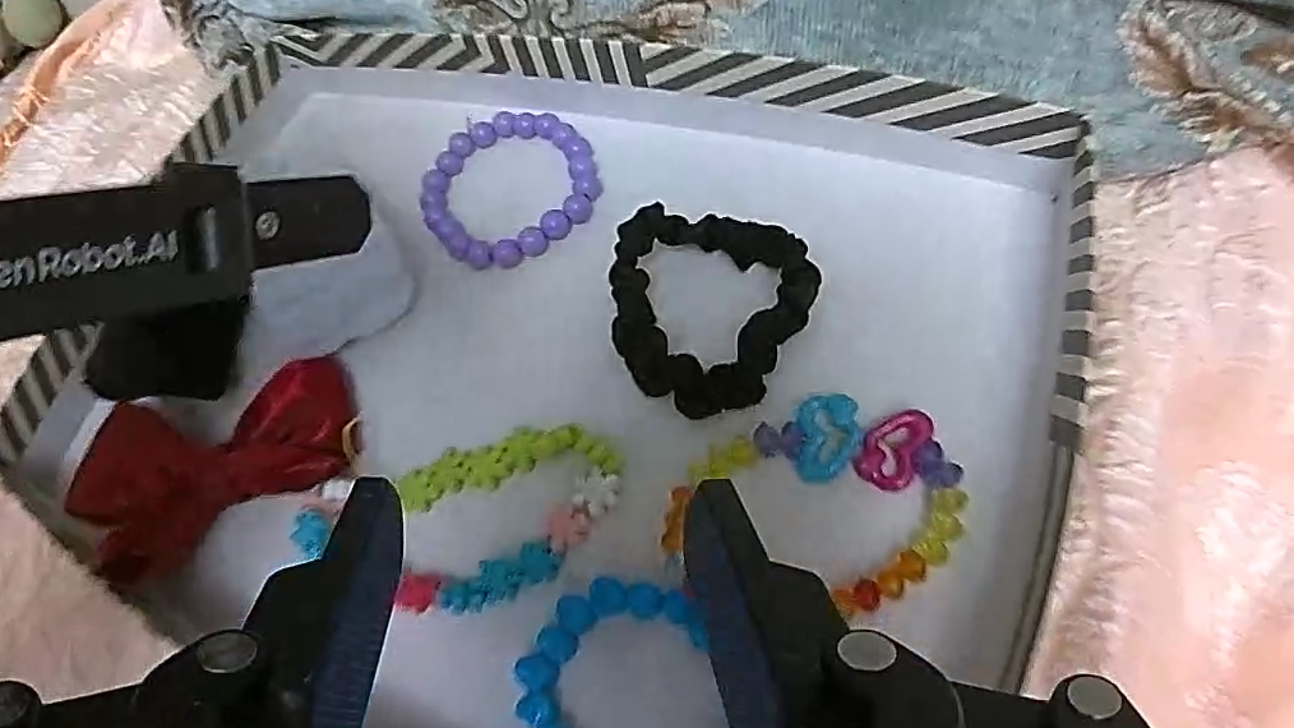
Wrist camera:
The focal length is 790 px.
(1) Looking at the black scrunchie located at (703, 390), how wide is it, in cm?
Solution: Probably around 5.3 centimetres.
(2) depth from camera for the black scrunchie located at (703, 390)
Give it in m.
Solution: I'd say 0.208 metres.
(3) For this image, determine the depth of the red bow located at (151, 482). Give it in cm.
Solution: It's roughly 22.8 centimetres from the lens.
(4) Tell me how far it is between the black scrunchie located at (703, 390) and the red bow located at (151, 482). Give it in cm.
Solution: That's roughly 17.3 centimetres.
